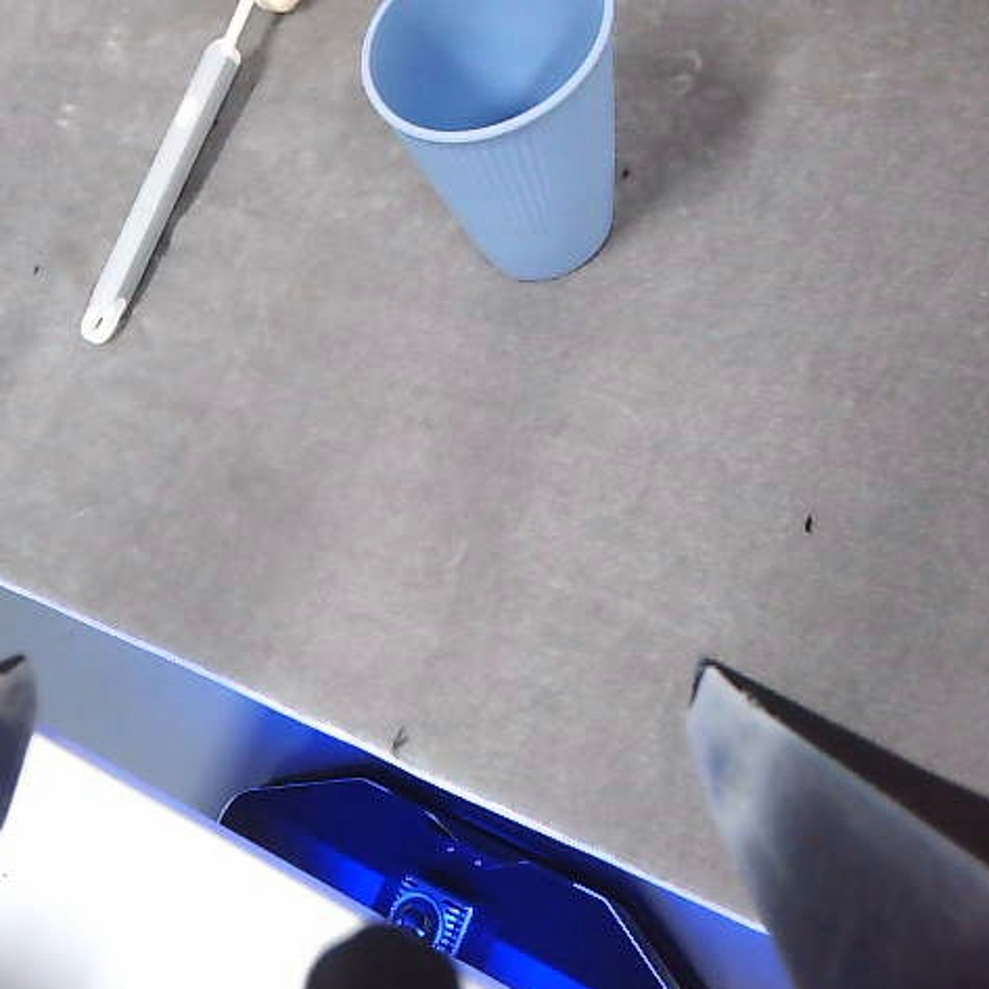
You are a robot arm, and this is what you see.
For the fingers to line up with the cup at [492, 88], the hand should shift 5cm to the right.
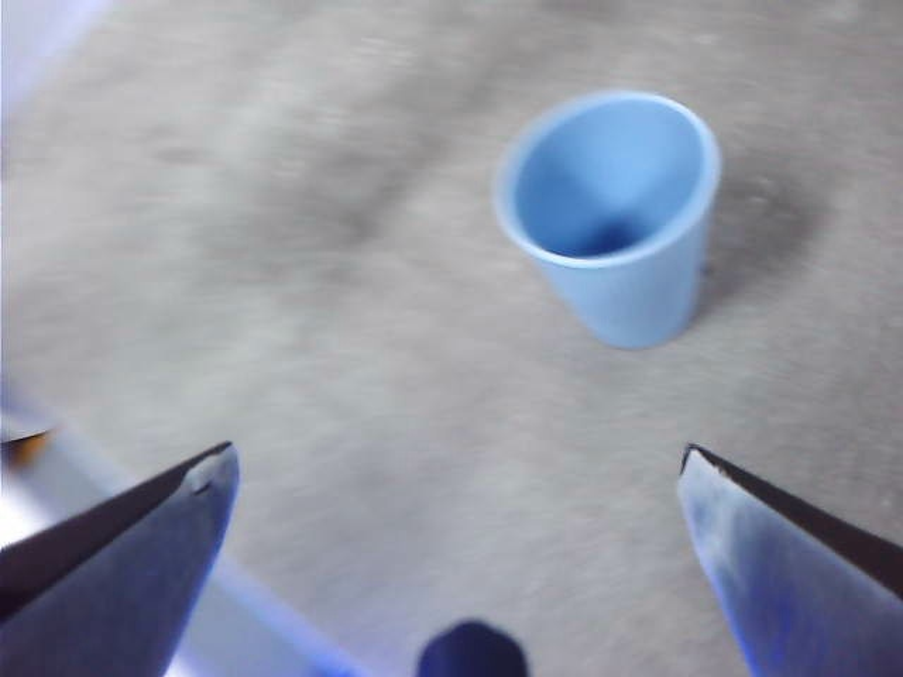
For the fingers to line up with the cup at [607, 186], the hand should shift 7cm to the right.
